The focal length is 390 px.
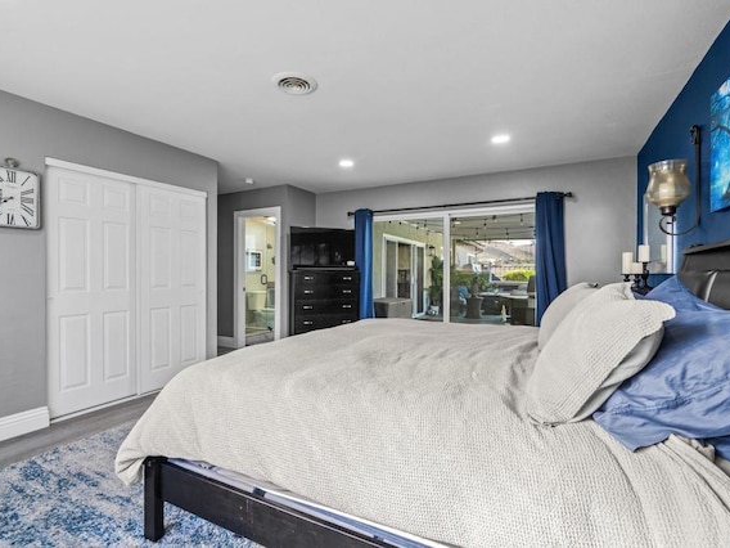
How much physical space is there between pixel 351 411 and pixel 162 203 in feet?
11.2

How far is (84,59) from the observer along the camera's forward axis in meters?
2.28

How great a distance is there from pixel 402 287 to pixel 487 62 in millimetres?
3868

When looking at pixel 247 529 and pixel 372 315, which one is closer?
pixel 247 529

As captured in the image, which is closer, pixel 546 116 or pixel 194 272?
pixel 546 116

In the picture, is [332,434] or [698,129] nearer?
[332,434]

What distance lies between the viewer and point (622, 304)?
1.06 m

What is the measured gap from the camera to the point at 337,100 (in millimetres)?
2873

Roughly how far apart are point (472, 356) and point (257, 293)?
629 cm

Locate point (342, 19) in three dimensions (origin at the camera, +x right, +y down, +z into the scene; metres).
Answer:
(-0.12, -1.28, 1.96)

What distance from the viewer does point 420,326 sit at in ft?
9.30

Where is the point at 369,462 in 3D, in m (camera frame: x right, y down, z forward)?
(0.01, 0.53, 1.09)

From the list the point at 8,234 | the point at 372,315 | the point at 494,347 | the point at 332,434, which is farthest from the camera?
the point at 372,315

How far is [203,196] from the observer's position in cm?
417

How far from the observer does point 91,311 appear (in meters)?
3.19

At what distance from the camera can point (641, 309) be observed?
0.98m

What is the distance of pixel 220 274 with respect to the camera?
6.05 meters

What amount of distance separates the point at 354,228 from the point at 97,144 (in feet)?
11.1

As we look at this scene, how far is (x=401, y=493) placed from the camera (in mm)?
1025

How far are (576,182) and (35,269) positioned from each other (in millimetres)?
5213

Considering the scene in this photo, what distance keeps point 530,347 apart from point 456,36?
1707 mm

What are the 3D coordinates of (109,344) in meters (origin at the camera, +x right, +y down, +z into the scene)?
(-2.22, 0.61, 3.33)

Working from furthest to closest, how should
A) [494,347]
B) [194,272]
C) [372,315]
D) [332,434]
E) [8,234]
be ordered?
[372,315]
[194,272]
[8,234]
[494,347]
[332,434]
